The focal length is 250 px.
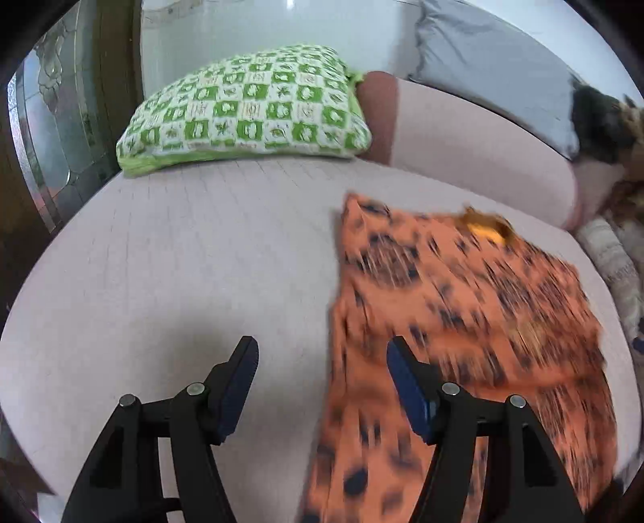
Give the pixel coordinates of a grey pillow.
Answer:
(491,68)

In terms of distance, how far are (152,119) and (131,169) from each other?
0.102 metres

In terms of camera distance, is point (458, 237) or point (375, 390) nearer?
point (375, 390)

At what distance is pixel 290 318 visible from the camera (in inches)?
10.04

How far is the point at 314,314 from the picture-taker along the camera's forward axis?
0.858 feet

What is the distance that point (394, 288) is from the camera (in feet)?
0.824

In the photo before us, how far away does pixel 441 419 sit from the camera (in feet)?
0.212

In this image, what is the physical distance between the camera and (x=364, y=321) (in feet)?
0.755

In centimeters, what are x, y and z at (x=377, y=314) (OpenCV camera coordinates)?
(5.6, 3.9, 23.5)

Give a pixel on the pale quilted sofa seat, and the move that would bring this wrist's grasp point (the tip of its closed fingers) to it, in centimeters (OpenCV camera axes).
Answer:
(181, 262), offset (-17.6, -5.1, 15.1)

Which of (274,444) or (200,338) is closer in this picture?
(274,444)

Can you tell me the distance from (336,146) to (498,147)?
15.66 inches

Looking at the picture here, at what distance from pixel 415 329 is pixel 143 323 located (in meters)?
0.290

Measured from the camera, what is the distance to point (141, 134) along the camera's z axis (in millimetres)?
315

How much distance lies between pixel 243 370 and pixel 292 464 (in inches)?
5.33

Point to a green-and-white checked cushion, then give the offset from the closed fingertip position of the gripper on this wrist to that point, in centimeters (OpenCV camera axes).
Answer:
(250,109), offset (-12.2, -32.6, 22.2)

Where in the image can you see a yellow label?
[487,231]

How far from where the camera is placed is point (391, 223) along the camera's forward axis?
0.301 meters

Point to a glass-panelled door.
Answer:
(52, 121)

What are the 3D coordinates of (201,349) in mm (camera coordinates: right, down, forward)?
(-116, 73, 218)

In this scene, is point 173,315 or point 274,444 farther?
point 173,315

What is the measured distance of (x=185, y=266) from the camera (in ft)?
0.912
